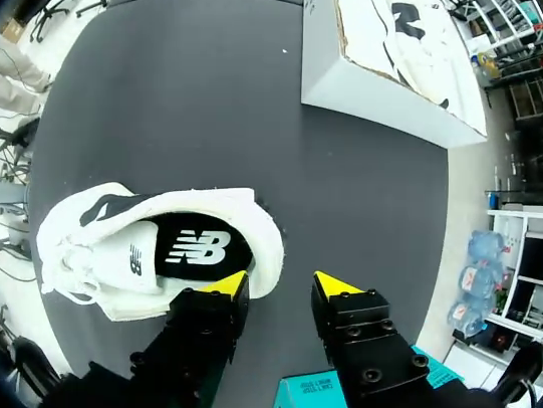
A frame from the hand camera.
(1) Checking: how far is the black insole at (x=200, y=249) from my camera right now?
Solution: roughly 17.2 cm
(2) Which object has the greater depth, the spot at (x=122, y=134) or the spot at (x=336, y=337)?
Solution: the spot at (x=122, y=134)
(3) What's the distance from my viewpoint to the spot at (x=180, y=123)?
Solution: roughly 20.6 cm
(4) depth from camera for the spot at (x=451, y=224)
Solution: roughly 31.1 cm
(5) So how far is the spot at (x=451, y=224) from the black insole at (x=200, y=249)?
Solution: roughly 44.0 cm
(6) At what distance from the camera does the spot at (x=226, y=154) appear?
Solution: roughly 21.7 cm
